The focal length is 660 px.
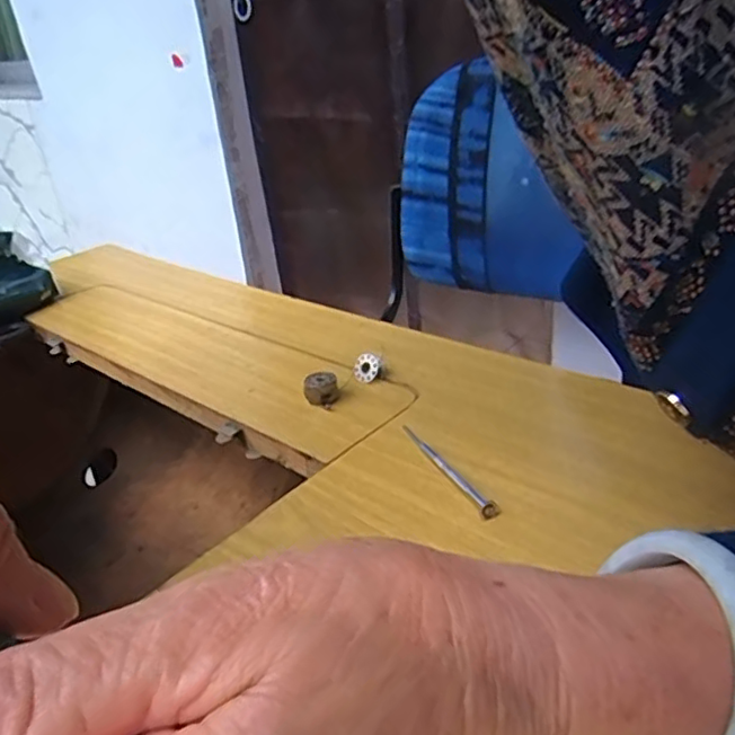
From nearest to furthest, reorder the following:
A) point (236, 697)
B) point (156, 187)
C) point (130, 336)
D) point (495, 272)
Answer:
point (236, 697)
point (130, 336)
point (495, 272)
point (156, 187)

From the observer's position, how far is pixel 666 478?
34.7 centimetres

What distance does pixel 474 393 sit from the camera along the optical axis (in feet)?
1.449

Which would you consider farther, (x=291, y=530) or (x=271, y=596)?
(x=291, y=530)

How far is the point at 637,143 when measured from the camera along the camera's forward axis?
0.581 feet

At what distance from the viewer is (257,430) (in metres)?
0.427

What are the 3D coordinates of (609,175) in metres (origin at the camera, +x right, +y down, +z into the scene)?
(0.069, -0.055, 0.189)

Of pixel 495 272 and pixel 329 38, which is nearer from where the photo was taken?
pixel 495 272

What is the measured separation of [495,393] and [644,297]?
0.233 metres

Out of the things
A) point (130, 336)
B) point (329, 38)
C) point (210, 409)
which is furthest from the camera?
point (329, 38)

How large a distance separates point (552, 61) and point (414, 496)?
0.229 metres

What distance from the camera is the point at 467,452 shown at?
0.382 m

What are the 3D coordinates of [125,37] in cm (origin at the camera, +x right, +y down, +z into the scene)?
(-54.6, -74.4, 149.1)

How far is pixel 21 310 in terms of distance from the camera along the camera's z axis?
636mm

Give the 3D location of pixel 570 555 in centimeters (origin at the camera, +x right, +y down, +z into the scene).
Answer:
(9.3, 8.6, 30.2)

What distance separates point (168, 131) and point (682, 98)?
5.437 feet

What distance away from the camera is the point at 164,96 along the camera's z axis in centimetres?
158.9

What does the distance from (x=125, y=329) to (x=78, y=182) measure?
5.753 ft

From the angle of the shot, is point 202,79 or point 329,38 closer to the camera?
point 329,38

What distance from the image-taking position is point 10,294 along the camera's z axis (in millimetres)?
631

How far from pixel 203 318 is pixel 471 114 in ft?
2.002

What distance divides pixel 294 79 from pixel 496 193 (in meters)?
0.673

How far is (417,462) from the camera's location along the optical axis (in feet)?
1.242
